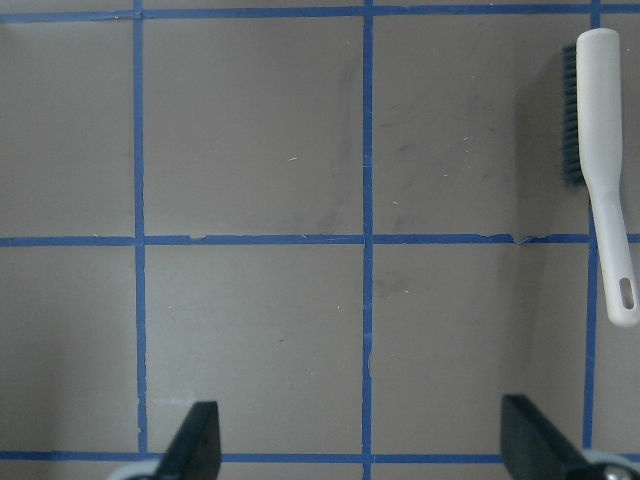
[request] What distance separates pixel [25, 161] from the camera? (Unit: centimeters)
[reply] 49.8 centimeters.
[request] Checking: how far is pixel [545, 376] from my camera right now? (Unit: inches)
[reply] About 19.6 inches.
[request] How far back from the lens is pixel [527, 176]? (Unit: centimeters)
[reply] Close to 48.8 centimeters.
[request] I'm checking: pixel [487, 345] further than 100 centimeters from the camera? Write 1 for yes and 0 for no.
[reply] 0
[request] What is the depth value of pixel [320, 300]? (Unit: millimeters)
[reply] Approximately 498 millimeters.
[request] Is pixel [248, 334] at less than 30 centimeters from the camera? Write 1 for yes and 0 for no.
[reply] 0
